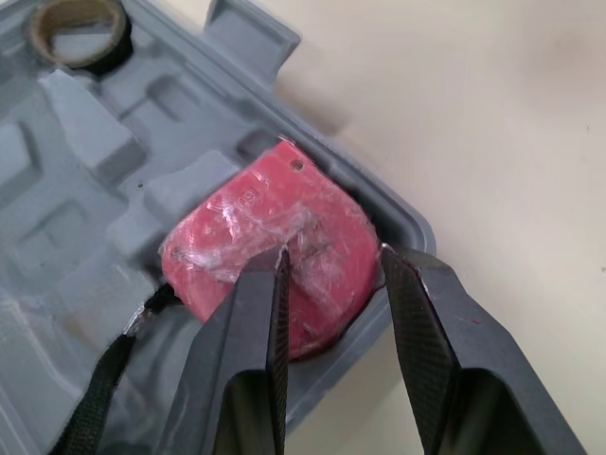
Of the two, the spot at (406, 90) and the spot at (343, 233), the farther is the spot at (406, 90).
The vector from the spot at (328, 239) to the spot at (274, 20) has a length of 3.0 in.
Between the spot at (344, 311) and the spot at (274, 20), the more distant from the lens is the spot at (274, 20).
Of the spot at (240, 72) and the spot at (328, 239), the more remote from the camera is the spot at (240, 72).
